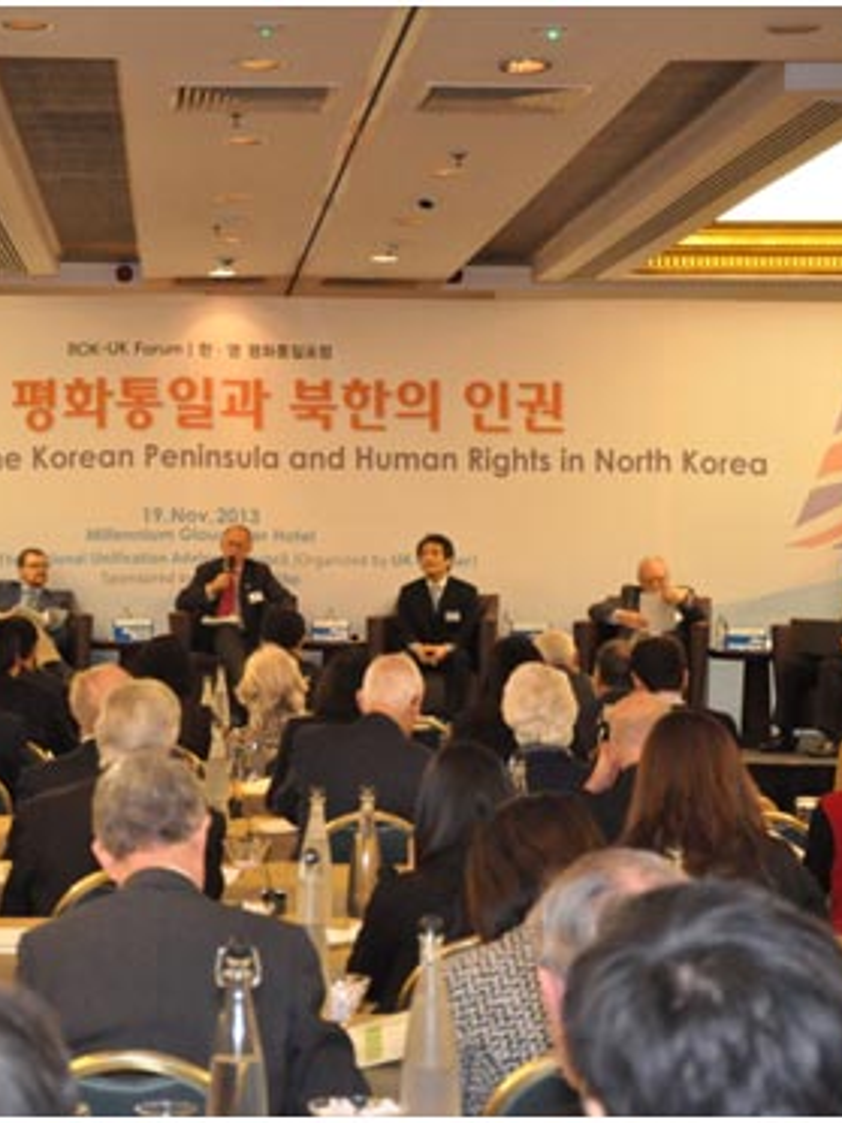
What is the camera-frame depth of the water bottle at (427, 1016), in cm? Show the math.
Edges: (431, 917), (430, 1116)
True size across the view ≈ 30.2 cm
Apparent size = sqrt((431 - 430)^2 + (1116 - 917)^2) = 199 px
Focal length ≈ 2460 px
Depth = focal length * true size / apparent size = 2460 * 30.2 / 199 = 373.3 cm
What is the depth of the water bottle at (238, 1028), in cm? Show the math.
Edges: (239, 943), (238, 1116)
True size across the view ≈ 23.3 cm
Apparent size = sqrt((239 - 238)^2 + (1116 - 943)^2) = 173 px
Depth = focal length * true size / apparent size = 2460 * 23.3 / 173 = 331.3 cm
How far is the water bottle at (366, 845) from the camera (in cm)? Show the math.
Edges: (369, 787), (359, 919)
True size across the view ≈ 31.1 cm
Apparent size = sqrt((369 - 359)^2 + (919 - 787)^2) = 132 px
Depth = focal length * true size / apparent size = 2460 * 31.1 / 132 = 579.6 cm
